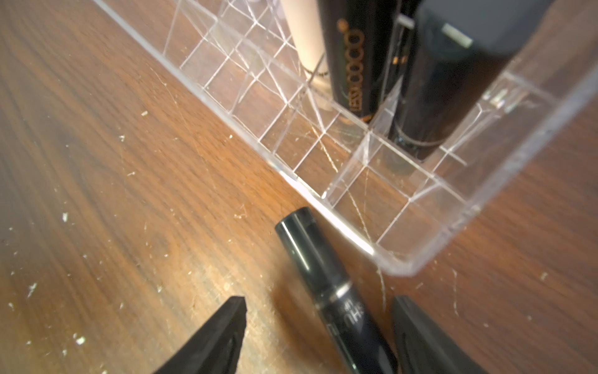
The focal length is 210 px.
Figure out the three-component gripper-frame offset to the organizer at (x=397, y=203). Use a full sentence.
Answer:
The displacement from the fingertips to the organizer in the end-effector frame is 46 millimetres right, 32 millimetres up and 32 millimetres forward.
With depth held fixed, what translation aligns the gripper with the glossy black lipstick tube at (x=364, y=349)? Use a full sentence.
Answer:
Pointing the fingers straight at the glossy black lipstick tube at (x=364, y=349) calls for a shift of 22 millimetres right and 5 millimetres down.
Distance, please: fingertips to the matte black cap at (x=318, y=264). Use a full sentence.
Answer:
From the fingertips, the distance to the matte black cap at (x=318, y=264) comes to 19 millimetres.
